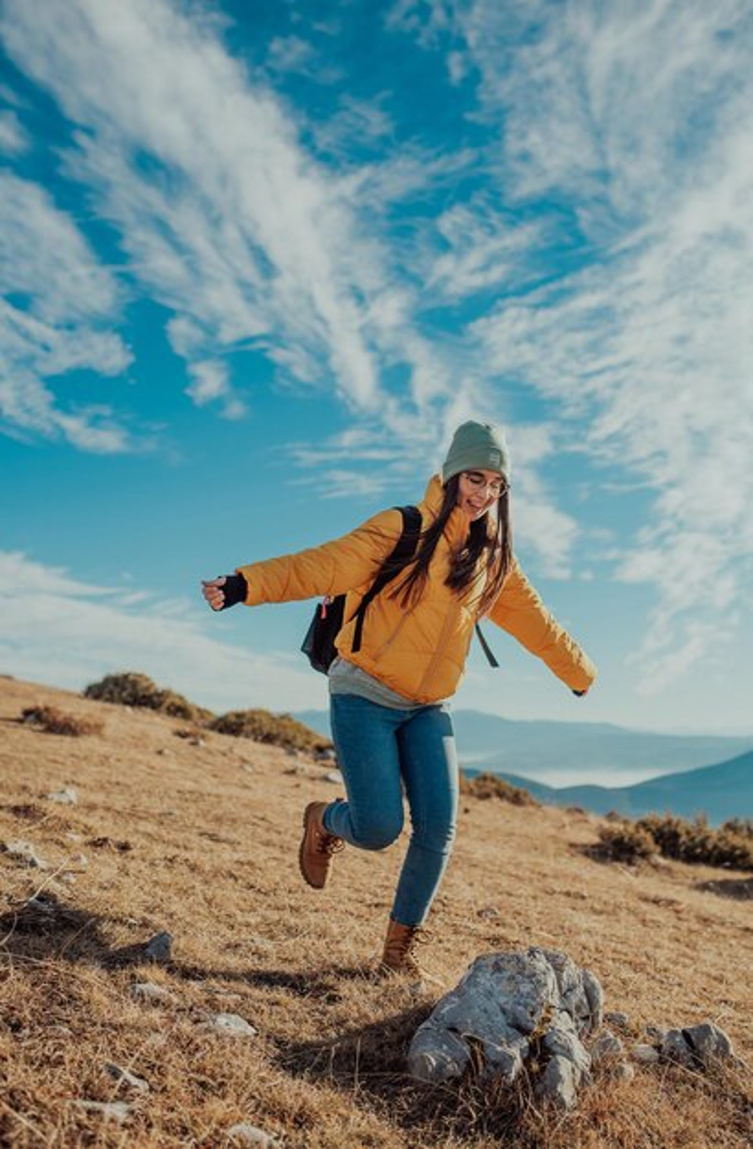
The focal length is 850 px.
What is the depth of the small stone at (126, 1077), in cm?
278.5
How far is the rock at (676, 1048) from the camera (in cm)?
379.8
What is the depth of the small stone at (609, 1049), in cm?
359.1
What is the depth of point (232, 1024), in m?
3.389
